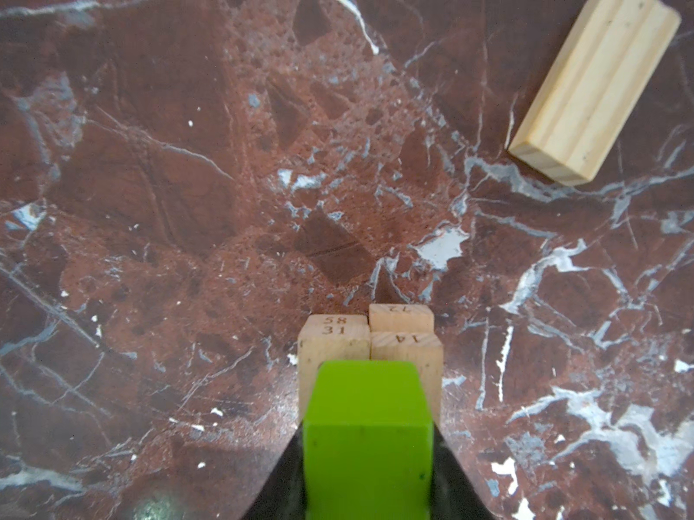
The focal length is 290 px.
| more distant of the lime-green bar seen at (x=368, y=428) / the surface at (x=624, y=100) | surface at (x=624, y=100) |
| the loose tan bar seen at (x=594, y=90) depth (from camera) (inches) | 4.0 |
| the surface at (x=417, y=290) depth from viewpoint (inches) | 4.9 |
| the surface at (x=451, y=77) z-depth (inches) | 4.6 |
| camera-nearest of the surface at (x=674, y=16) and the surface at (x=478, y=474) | surface at (x=674, y=16) |
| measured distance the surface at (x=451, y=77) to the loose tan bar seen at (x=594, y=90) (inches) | 2.0 |
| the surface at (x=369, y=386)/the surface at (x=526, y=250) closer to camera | surface at (x=369, y=386) |
